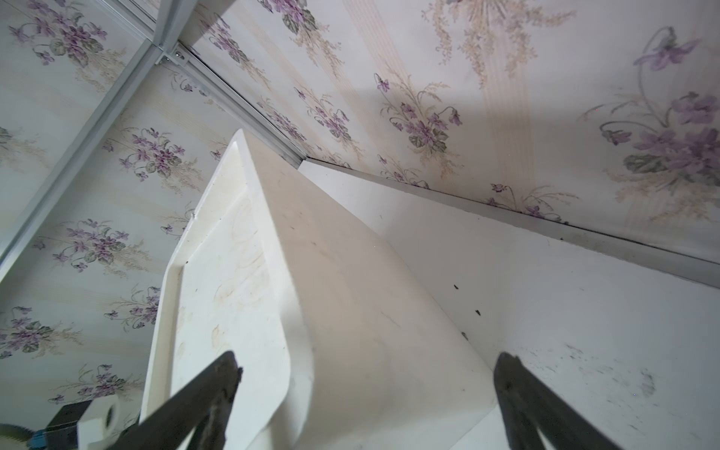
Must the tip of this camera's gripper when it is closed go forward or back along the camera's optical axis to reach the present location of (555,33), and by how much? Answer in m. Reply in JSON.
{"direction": "forward", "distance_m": 0.075}

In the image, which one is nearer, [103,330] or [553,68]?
[553,68]

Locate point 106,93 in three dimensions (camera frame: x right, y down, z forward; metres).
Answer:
(-0.520, -0.246, 0.512)

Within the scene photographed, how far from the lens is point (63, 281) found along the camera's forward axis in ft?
1.848

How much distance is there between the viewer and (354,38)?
27.6cm

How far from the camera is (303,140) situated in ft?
2.177

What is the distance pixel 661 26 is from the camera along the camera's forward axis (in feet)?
0.457

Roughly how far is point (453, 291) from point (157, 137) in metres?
0.716

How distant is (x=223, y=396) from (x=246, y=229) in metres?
0.173

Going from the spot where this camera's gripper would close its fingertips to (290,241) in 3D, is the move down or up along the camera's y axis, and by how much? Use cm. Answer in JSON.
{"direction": "up", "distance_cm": 4.1}

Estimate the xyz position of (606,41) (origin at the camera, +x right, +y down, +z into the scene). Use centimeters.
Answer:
(15.3, -10.6, 15.8)

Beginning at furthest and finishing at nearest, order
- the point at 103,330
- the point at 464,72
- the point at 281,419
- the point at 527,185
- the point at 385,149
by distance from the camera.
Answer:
1. the point at 103,330
2. the point at 385,149
3. the point at 527,185
4. the point at 464,72
5. the point at 281,419

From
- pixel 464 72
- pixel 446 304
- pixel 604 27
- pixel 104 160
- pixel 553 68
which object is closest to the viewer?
pixel 604 27

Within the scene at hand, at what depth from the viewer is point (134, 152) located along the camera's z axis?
0.579 m

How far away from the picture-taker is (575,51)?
0.171 metres

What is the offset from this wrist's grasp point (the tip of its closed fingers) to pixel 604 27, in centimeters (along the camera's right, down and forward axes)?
(14.7, -16.2, 5.8)

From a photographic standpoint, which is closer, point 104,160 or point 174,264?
point 174,264

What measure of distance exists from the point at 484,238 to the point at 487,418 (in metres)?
0.197

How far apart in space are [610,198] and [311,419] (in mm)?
324

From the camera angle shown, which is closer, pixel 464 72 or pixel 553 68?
pixel 553 68

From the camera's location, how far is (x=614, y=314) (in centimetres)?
24.6

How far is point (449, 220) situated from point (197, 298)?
1.121 feet

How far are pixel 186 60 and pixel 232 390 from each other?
71.0cm

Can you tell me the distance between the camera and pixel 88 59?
1.636ft

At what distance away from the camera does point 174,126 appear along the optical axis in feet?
2.005

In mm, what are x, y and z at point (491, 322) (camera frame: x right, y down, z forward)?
(156, 111, 305)

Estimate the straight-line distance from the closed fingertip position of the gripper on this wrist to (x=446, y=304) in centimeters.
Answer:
28.0
